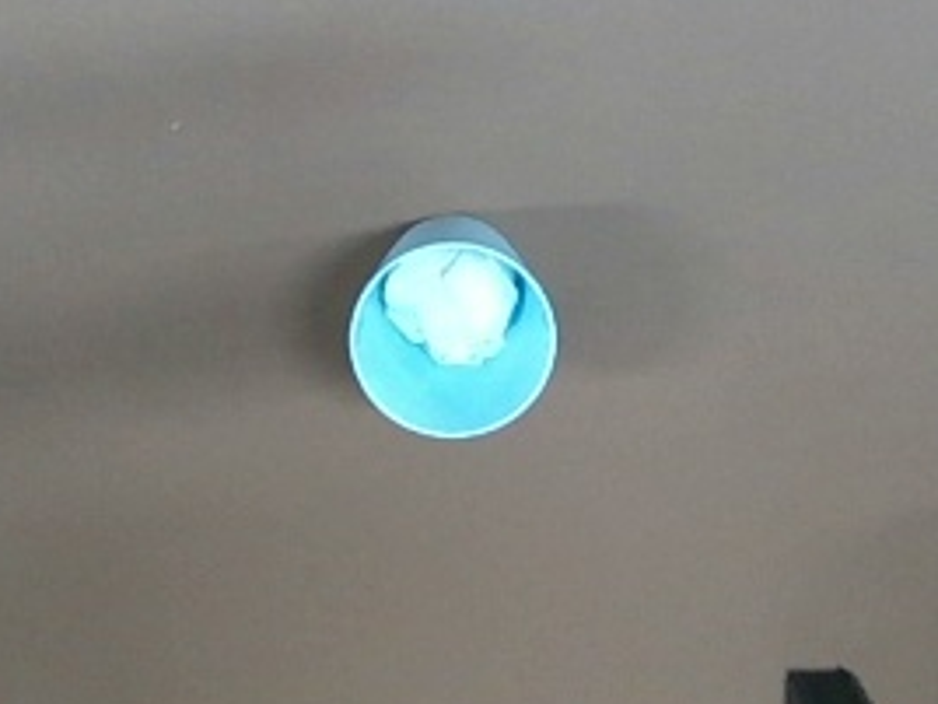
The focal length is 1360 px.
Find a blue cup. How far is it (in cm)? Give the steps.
Location: (439, 401)
Edges: (378, 409), (524, 263)
Span in pixels = sqrt((524 - 378)^2 + (409 - 263)^2) = 206 px
Actual span: about 8.3 cm
Depth = focal length * actual span / span in pixels = 1360 * 8.3 / 206 = 54.8 cm
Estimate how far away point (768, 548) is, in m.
0.612
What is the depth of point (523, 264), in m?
0.578
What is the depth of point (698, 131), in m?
0.566
